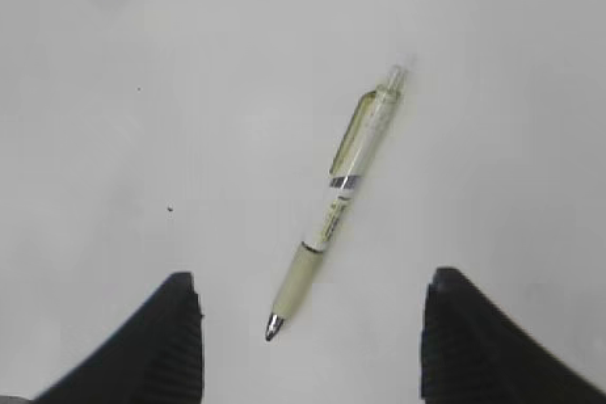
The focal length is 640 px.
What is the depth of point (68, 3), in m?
0.349
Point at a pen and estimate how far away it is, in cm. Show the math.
Pixel: (336, 201)
Endpoints: (265, 335), (397, 66)
Span in pixels = √((397 - 265)² + (335 - 66)²) = 300 px
Physical span ≈ 14.6 cm
Distance = focal length × physical span / span in pixels = 640 × 14.6 / 300 = 31.1 cm
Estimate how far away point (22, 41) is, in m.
0.362
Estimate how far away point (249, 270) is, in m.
0.326
